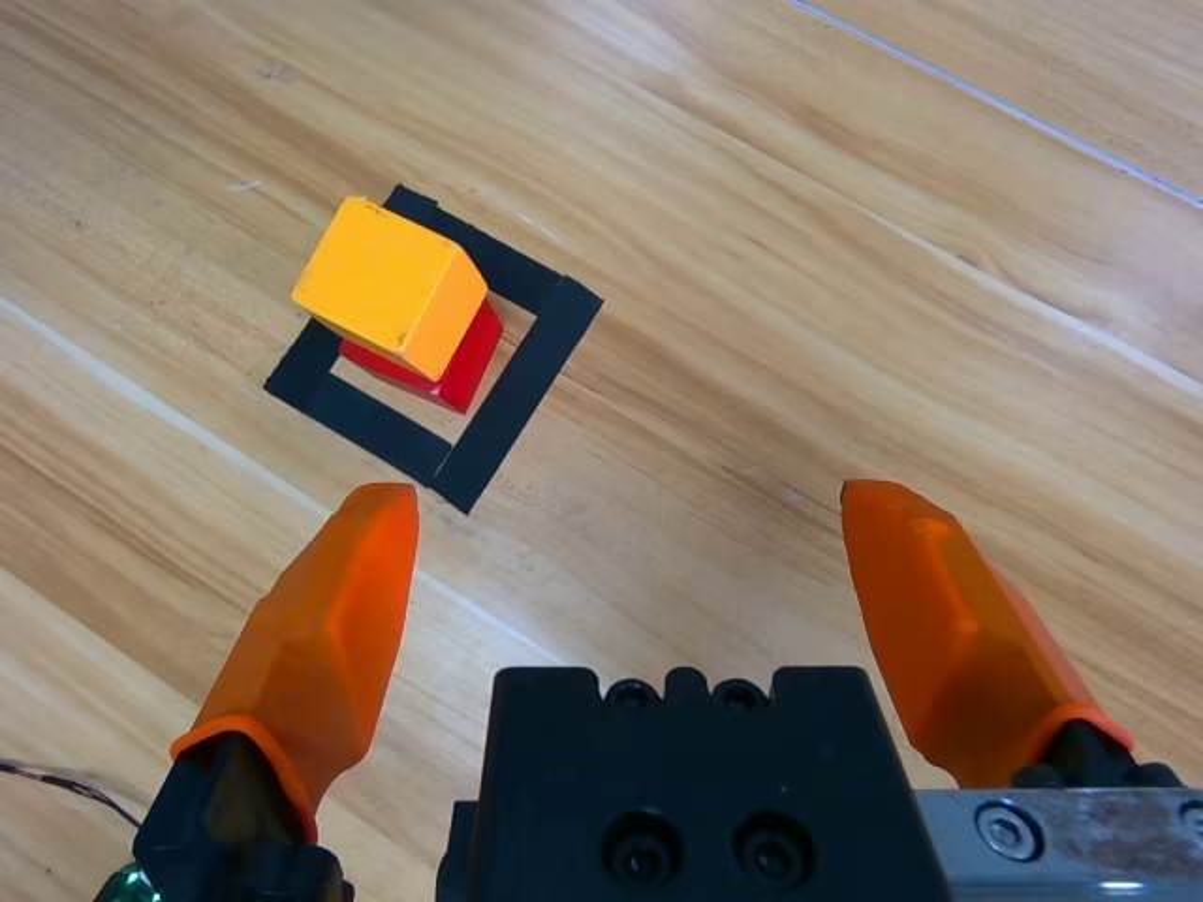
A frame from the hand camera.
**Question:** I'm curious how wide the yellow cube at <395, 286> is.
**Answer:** 5.2 centimetres

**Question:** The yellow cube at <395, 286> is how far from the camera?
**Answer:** 22.0 centimetres

